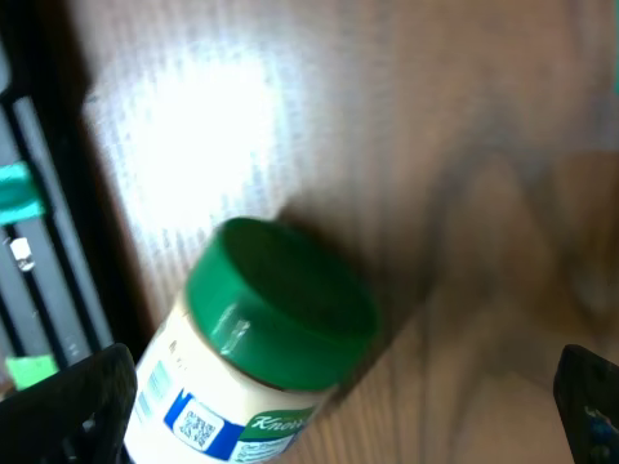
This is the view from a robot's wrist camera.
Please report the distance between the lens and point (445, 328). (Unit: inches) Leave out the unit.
7.0

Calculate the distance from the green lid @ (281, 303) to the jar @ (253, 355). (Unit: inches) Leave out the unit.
0.7

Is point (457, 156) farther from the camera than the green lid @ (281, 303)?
Yep

